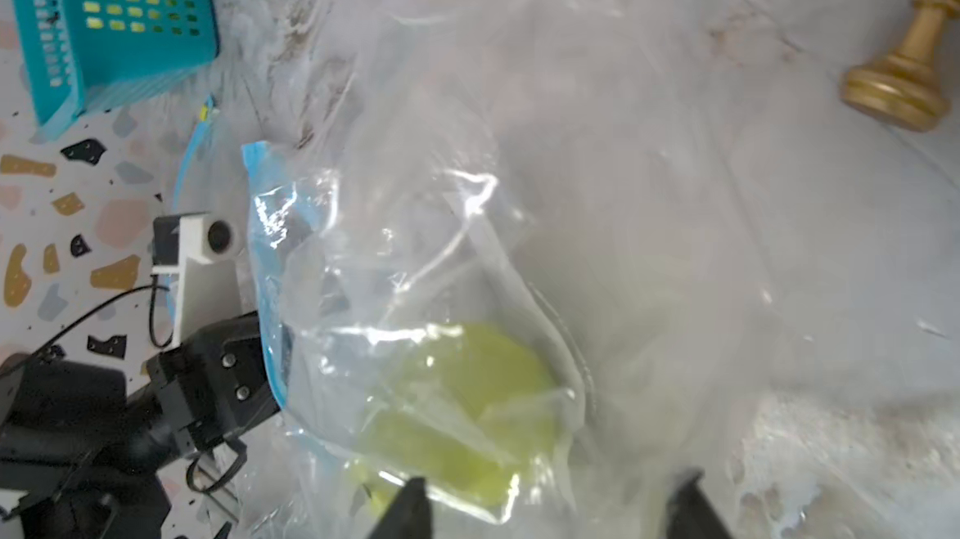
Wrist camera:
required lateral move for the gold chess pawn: right
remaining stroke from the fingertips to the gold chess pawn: 75 mm
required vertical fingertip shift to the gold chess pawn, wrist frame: up by 58 mm
